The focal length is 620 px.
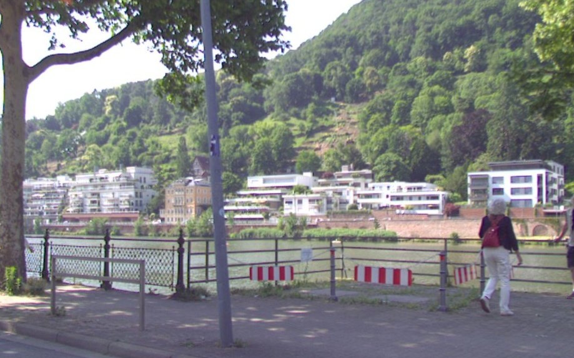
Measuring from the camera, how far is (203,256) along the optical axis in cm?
1179

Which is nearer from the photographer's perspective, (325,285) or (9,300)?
(9,300)

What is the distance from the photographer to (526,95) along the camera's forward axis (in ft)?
36.9

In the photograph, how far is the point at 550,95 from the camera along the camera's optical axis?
1100 centimetres

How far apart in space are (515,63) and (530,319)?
470 cm

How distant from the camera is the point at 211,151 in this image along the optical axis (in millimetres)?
7053

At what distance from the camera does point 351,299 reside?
1073 centimetres

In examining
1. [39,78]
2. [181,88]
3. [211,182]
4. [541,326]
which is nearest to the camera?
[211,182]

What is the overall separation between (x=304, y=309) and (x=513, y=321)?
308 cm

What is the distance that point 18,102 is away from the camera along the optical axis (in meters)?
12.1

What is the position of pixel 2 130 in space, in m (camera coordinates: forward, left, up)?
(11.99, 5.68, 0.96)

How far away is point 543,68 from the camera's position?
1140cm

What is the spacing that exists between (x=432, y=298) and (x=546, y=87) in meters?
4.04

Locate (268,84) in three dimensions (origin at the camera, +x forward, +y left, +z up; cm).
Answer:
(1476, 47, 215)

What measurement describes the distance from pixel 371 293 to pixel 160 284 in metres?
4.08

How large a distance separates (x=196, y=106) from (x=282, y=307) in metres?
6.82

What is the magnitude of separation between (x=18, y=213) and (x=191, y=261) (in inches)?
145

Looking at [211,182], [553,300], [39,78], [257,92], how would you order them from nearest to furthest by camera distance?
[211,182] → [553,300] → [39,78] → [257,92]

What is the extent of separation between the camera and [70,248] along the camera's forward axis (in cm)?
1411

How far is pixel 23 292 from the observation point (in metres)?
11.5

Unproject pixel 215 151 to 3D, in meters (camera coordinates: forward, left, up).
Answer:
(7.06, 0.83, 0.31)

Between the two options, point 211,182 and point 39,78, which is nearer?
point 211,182

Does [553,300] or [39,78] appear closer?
[553,300]
